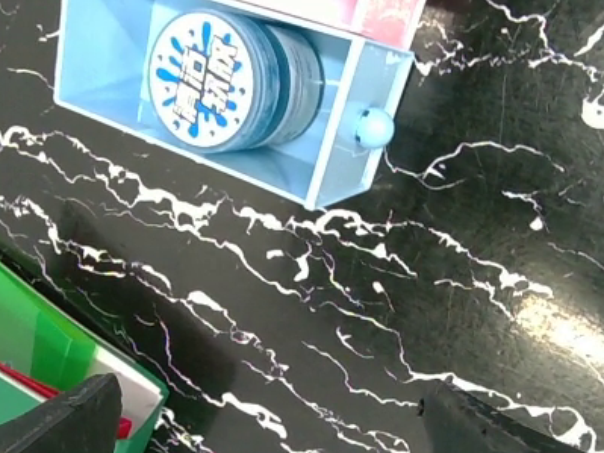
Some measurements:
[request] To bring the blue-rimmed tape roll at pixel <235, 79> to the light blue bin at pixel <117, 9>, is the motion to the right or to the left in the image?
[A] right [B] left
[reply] B
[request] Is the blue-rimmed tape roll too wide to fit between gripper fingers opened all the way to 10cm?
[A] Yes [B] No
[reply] B
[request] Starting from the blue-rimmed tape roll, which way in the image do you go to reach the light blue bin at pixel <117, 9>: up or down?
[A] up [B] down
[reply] A
